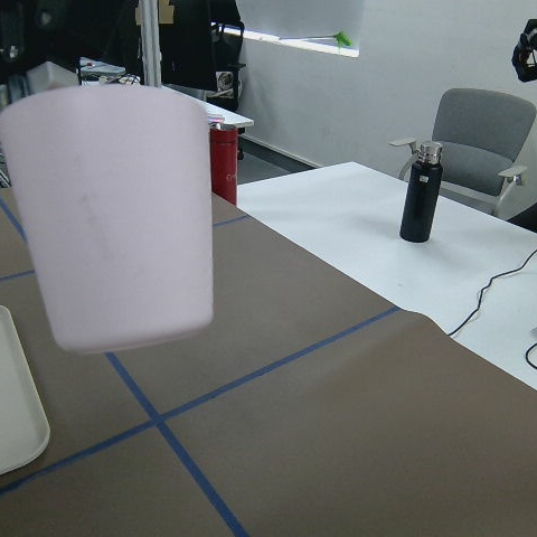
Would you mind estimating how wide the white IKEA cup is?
About 8.9 centimetres
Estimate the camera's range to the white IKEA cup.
About 23.0 centimetres
